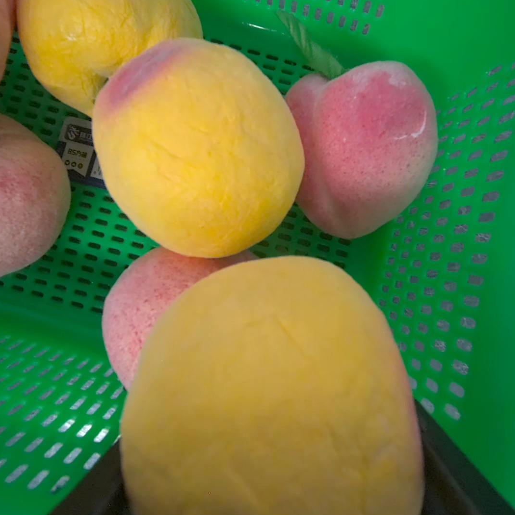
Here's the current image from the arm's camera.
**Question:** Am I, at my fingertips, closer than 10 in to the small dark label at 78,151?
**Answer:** Yes.

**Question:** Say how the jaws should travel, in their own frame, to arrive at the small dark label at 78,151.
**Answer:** 4.7 in left / 1.7 in up / 5.0 in forward.

